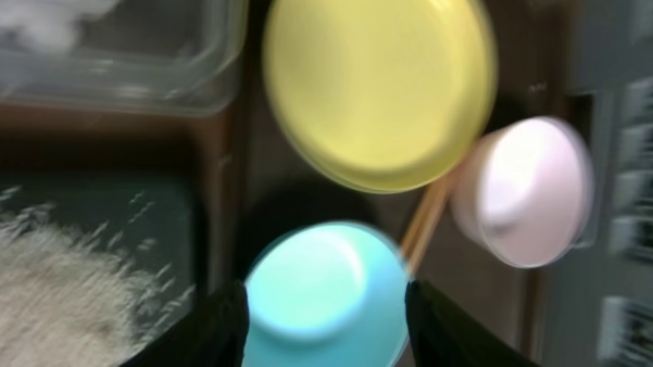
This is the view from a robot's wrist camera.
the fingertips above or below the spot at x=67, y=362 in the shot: above
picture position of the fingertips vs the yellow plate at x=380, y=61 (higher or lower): lower
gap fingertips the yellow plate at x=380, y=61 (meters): 0.22
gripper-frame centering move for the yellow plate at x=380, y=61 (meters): right by 0.04; up by 0.03
